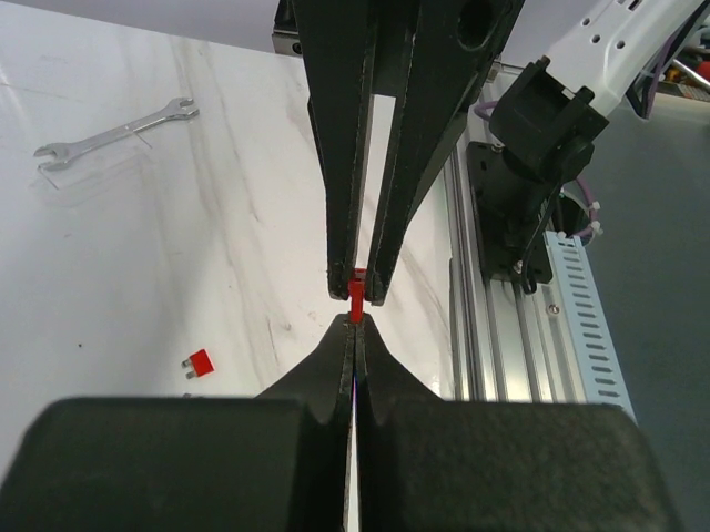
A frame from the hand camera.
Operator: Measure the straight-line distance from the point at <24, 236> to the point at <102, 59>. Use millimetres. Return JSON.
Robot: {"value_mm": 275}
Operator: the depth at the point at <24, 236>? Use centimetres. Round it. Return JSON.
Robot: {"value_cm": 36}
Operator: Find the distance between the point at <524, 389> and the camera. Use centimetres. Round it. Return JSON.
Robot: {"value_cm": 36}
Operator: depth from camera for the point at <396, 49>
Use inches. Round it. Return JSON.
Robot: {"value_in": 4}
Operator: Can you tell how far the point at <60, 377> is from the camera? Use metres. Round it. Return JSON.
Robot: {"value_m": 0.30}
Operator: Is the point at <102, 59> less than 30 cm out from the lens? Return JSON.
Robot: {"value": false}
